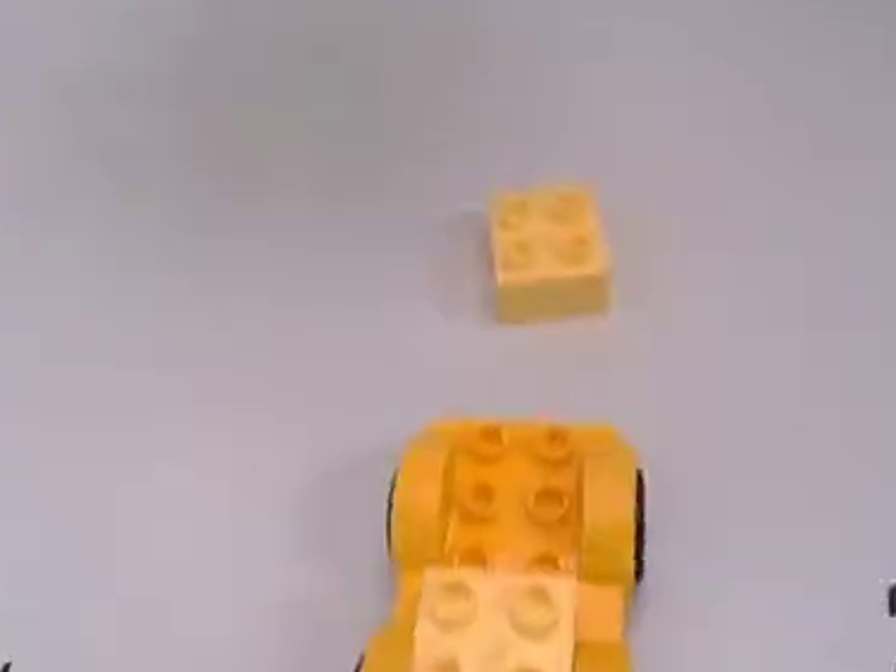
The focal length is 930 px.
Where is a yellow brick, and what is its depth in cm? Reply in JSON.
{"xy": [551, 258], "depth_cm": 27.0}
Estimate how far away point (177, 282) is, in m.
0.309
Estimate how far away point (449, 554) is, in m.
0.210
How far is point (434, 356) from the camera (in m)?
0.276
